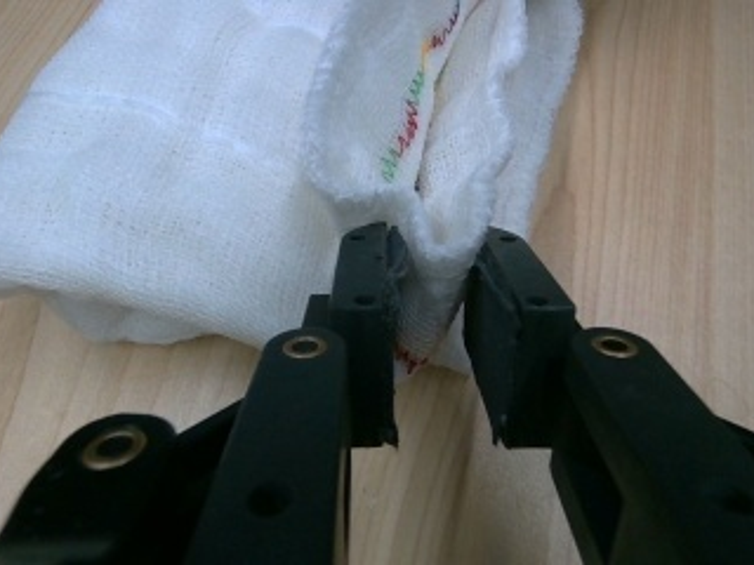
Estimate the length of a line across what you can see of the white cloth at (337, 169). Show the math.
Actual span ≈ 12.7 cm
Edges: (1, 140), (534, 187)
Apparent span = √((534 − 1)² + (187 − 140)²) = 535 px
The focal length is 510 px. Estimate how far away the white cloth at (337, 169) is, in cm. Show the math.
Distance from the camera = focal length × actual span ÷ apparent span = 510 × 12.7 ÷ 535 = 12.1 cm
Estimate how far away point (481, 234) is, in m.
0.098
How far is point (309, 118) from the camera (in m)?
0.100
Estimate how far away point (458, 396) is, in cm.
11.8
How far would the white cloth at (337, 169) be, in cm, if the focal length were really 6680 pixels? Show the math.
Distance from the camera = focal length × actual span ÷ apparent span = 6680 × 12.7 ÷ 535 = 158.6 cm
